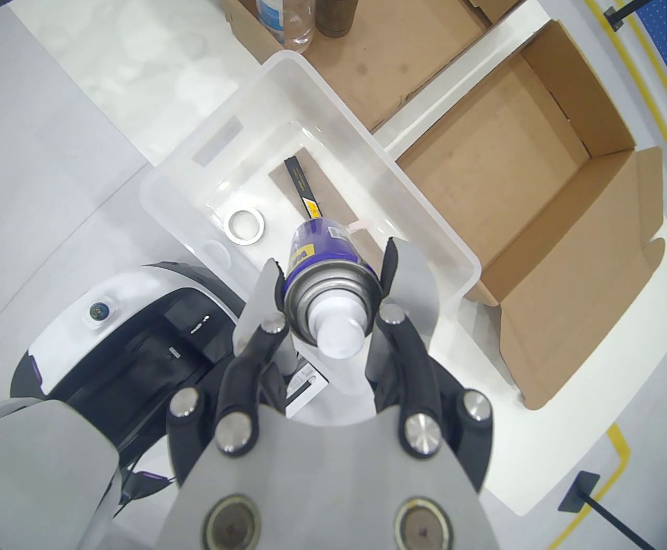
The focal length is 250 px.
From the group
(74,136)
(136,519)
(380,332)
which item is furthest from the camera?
(136,519)

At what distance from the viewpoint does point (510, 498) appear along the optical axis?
416 millimetres

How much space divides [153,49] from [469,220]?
47.2cm

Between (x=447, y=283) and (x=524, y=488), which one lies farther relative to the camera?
(x=524, y=488)

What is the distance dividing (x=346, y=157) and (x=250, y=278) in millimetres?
186

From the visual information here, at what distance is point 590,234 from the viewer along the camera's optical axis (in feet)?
1.05

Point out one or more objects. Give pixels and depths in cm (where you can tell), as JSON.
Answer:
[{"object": "purple spray can", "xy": [325, 272], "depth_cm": 9.7}, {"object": "clear plastic bin", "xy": [209, 129]}]

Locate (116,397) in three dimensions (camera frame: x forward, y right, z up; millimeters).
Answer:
(656, -602, -370)

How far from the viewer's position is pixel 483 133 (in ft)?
1.13

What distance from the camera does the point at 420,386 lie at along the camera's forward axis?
0.07 m

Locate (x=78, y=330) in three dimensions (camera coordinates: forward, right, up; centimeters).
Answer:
(63.7, -69.3, -18.0)

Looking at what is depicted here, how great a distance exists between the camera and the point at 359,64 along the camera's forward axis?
0.32 metres

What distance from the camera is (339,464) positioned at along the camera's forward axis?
0.05 metres

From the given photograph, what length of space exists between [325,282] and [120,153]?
48.60 inches

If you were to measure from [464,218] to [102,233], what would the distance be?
48.59 inches

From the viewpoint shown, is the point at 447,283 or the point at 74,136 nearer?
the point at 447,283

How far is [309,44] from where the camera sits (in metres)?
0.30

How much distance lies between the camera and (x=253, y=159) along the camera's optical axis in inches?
12.31
